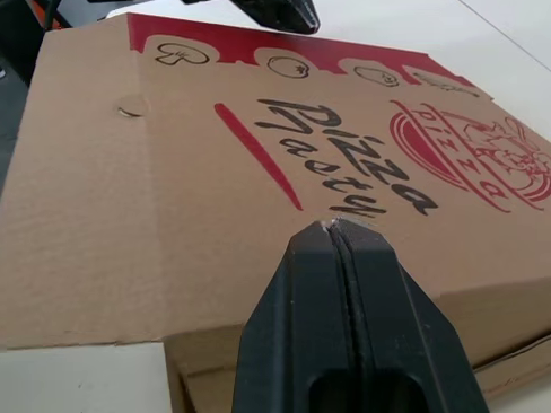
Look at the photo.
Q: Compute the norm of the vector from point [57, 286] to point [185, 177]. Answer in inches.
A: ~1.7in
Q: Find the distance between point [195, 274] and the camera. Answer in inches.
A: ~3.8in
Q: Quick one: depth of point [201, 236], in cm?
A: ~10.7cm
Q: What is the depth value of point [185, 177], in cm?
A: ~12.5cm
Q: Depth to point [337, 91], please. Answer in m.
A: ~0.197m
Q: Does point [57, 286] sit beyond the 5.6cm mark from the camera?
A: yes
